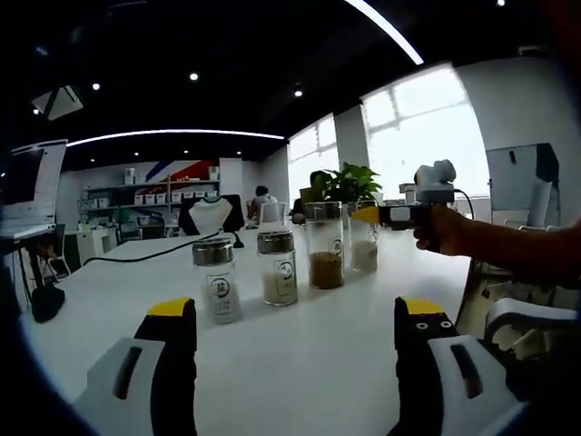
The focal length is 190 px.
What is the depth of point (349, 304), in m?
0.203
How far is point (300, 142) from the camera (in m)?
4.109
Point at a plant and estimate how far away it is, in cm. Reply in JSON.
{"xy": [348, 185], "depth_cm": 97.2}
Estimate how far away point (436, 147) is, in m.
1.758
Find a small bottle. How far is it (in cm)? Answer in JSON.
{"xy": [275, 244], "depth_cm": 21.2}
